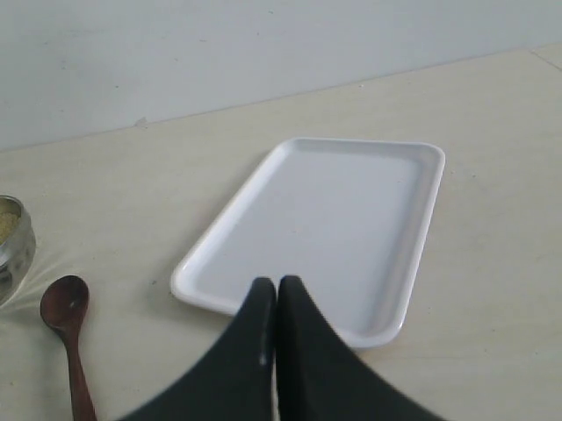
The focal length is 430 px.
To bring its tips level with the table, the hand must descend 173 mm.
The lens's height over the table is 267 mm.
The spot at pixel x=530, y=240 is 0 mm above the table.
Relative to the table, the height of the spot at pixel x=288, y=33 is 94 mm.
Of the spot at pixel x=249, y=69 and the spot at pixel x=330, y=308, the spot at pixel x=330, y=308 is lower.
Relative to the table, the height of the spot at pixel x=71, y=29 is 157 mm.
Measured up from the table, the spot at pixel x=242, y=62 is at 67 mm.
